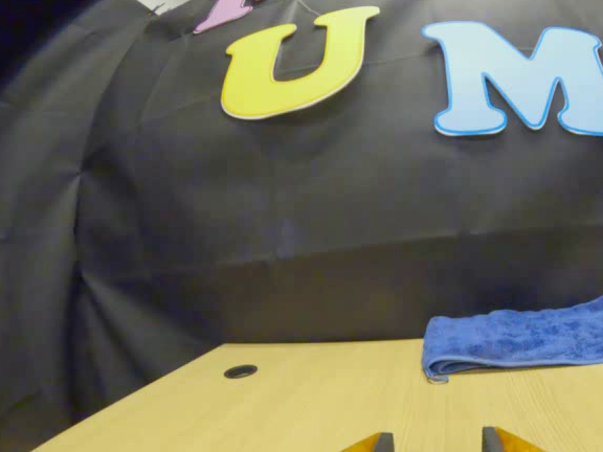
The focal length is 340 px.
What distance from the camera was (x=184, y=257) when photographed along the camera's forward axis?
695 millimetres

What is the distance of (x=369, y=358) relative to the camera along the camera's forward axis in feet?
1.593

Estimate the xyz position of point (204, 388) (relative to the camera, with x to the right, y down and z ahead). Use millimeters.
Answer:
(-171, 261, 450)

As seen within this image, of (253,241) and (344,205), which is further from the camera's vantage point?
(253,241)

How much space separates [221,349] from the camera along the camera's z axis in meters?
0.673

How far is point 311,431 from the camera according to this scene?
0.282 meters

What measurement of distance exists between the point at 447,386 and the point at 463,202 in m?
0.336

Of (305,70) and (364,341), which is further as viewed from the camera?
(305,70)

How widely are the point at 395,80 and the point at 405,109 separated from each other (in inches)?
3.27

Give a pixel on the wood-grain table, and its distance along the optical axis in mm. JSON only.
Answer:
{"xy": [261, 411], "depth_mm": 347}

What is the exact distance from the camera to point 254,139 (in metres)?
0.659

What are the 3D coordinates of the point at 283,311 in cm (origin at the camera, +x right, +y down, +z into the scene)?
(-4.0, 18.2, 63.3)

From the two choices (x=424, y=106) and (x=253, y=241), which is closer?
(x=424, y=106)

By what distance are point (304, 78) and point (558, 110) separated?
1.612 ft

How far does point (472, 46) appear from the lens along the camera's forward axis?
53.0 cm

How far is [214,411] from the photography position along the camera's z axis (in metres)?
0.361

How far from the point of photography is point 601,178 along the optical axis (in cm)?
40.6

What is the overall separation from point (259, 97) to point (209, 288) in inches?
17.72
